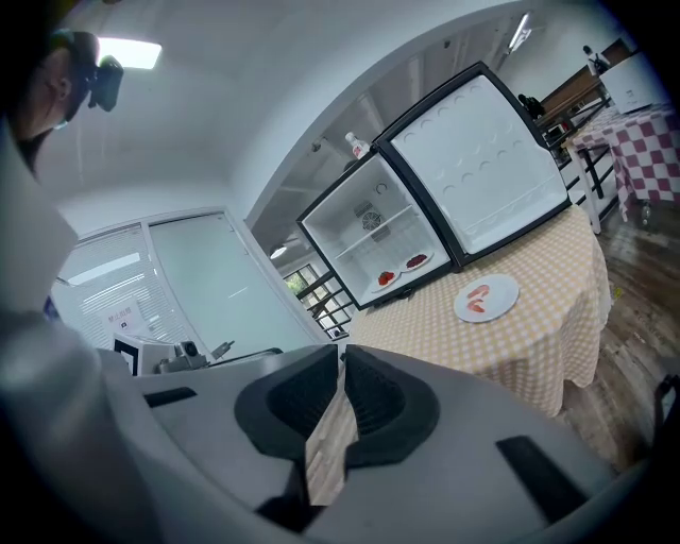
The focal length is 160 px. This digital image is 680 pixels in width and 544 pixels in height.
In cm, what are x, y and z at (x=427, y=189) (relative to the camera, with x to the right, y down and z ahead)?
(23.5, -21.1, 38.3)

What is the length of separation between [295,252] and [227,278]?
2845mm

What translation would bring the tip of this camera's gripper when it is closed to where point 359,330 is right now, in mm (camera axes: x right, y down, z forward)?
(78, 197, 491)

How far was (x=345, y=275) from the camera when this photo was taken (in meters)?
0.663

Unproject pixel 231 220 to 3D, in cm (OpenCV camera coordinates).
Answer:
(-134.8, -56.7, 170.0)

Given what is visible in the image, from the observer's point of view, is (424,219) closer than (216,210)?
Yes

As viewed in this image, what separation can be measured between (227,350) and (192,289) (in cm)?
61.5

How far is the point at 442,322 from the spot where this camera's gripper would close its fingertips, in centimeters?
34.9

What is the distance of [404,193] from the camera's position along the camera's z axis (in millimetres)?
486

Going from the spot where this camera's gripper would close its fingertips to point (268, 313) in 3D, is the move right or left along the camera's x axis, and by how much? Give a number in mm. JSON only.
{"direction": "left", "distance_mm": 766}

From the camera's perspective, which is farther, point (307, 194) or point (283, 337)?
point (307, 194)

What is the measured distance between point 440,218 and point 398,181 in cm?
17.5

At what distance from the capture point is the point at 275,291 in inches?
69.13

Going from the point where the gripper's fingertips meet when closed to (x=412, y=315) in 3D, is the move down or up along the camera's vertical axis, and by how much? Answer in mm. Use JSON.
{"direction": "down", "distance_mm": 93}

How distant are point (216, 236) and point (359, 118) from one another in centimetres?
346.4

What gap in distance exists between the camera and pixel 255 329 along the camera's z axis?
1.399 m

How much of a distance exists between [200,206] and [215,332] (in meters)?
1.407

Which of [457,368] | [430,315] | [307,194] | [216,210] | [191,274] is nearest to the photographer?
[457,368]

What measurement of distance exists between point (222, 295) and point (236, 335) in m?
0.392

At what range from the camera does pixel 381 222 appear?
70.4 cm

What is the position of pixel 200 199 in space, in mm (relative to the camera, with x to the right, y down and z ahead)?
(-1684, -807, 1466)

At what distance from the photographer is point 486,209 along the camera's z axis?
1.075 feet

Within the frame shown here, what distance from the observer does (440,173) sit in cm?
35.4

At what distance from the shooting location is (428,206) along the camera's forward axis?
40.1cm

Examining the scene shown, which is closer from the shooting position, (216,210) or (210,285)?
(210,285)

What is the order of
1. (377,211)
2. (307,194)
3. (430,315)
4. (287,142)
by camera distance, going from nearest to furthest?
1. (430,315)
2. (377,211)
3. (287,142)
4. (307,194)

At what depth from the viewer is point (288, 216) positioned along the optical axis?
3.570 m
